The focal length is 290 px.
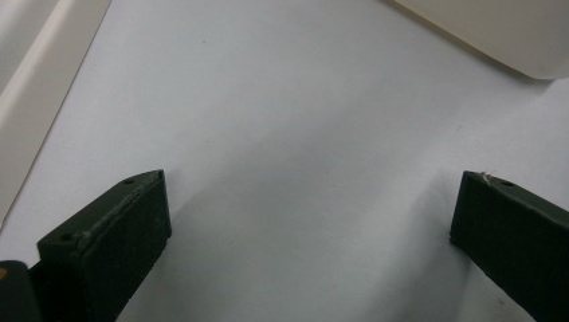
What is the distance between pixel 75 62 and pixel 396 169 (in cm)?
13.9

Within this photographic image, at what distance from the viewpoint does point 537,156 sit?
11.0 cm

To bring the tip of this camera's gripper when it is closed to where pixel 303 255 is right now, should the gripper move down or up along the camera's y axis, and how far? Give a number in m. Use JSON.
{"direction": "down", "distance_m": 0.023}

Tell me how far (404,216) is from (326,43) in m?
0.083

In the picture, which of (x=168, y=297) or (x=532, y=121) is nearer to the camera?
(x=168, y=297)

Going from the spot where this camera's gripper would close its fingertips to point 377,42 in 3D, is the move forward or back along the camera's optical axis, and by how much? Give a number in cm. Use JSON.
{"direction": "forward", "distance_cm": 2.1}

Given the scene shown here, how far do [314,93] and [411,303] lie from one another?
0.084m

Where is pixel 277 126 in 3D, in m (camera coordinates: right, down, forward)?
(-0.003, -0.014, 0.115)

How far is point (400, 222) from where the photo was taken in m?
0.100

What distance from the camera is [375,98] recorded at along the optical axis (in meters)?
0.121

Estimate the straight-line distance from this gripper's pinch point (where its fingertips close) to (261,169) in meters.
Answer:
0.020

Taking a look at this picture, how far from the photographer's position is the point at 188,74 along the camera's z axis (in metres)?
0.126

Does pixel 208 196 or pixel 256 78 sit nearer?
pixel 208 196

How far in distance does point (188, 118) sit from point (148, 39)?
0.050 meters

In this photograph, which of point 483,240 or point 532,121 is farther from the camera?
point 532,121

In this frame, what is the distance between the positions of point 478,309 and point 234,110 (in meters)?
0.108

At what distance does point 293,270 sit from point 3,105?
0.359ft

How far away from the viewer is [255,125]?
0.116 meters

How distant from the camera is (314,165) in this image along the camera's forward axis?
4.27 inches

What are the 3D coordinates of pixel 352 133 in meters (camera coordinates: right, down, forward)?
(0.026, -0.011, 0.114)

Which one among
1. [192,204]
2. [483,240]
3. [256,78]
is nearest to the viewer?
[483,240]

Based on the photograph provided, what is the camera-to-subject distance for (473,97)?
12.2 cm

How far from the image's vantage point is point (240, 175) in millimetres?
107

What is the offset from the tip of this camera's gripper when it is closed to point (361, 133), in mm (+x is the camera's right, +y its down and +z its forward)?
(21, -18, 1)

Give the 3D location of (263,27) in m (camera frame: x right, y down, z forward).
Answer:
(-0.010, -0.063, 0.138)

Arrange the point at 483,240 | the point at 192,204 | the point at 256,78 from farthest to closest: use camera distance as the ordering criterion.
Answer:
the point at 256,78 → the point at 192,204 → the point at 483,240

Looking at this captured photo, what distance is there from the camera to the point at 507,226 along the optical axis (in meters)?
0.067
